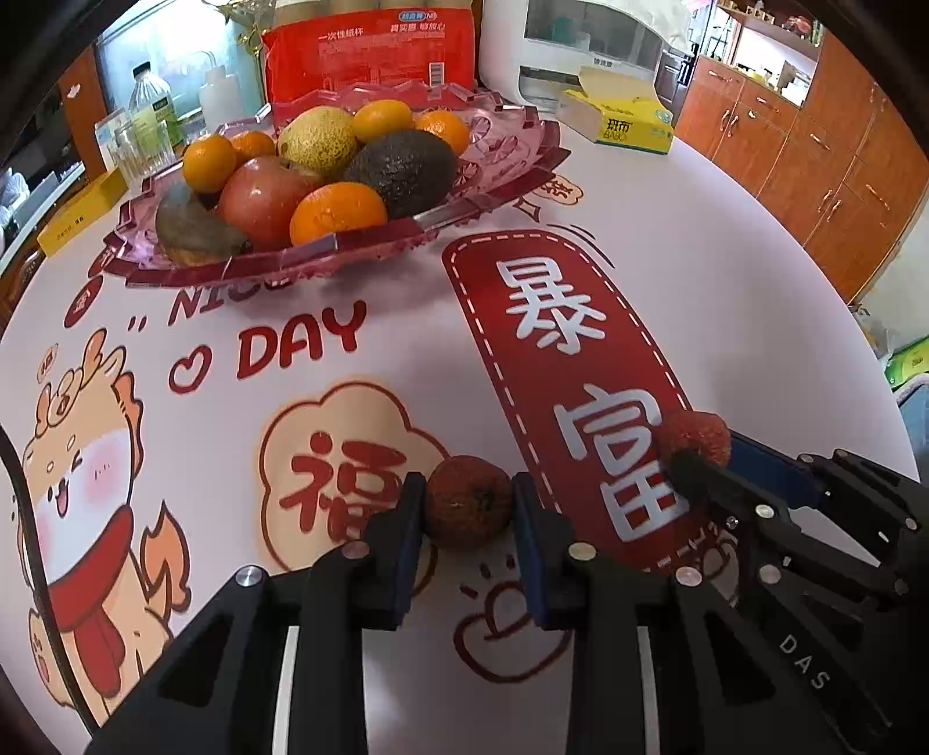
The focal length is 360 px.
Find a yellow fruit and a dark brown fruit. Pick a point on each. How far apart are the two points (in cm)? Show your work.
Yellow fruit: at (382, 116), depth ≈ 16.2 cm
Dark brown fruit: at (469, 496), depth ≈ 10.2 cm
Offset in the image plane ≈ 20.3 cm
Depth offset = 16.2 − 10.2 = 6.0 cm
Straight-line distance = √(offset in the image plane² + depth offset²) = √(20.3² + 6.0²) = 21.2 cm
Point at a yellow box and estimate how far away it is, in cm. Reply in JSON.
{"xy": [617, 108], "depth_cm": 29.9}
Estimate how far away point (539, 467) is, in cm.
13.7
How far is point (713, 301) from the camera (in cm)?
20.1
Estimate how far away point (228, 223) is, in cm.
12.7
